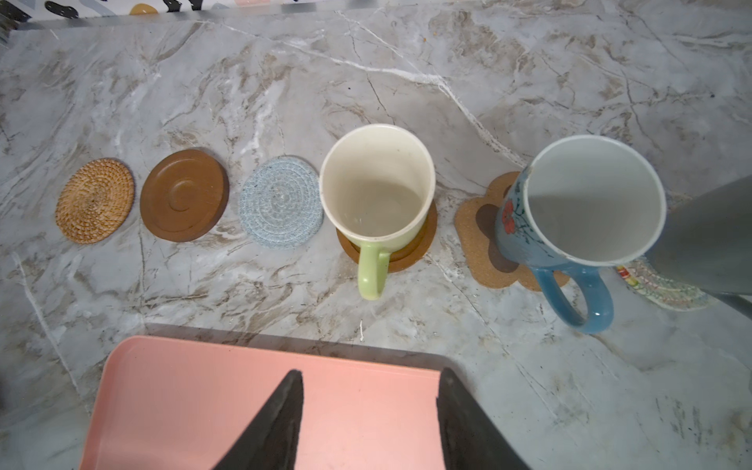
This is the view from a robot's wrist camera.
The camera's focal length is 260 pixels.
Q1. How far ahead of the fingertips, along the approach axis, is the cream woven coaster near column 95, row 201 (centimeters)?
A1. ~26.2 centimeters

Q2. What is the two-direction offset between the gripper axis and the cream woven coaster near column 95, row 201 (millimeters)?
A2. 349 millimeters to the left; 31 millimeters down

